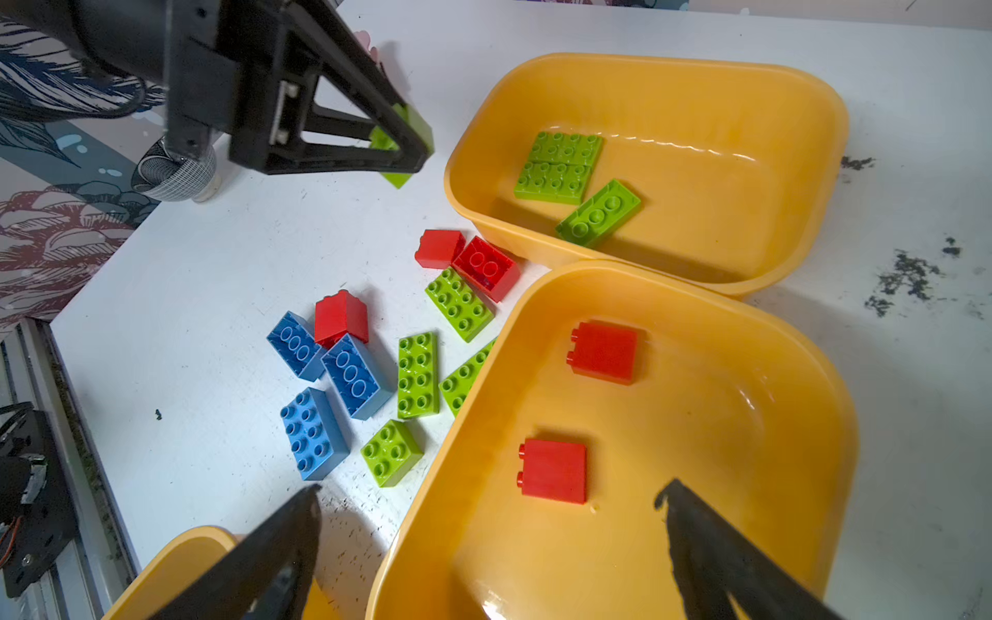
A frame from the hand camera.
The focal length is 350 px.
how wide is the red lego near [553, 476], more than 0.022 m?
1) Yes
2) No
1)
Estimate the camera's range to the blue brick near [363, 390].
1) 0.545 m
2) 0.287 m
2)
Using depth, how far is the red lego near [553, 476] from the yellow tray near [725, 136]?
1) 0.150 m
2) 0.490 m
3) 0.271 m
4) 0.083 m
3)
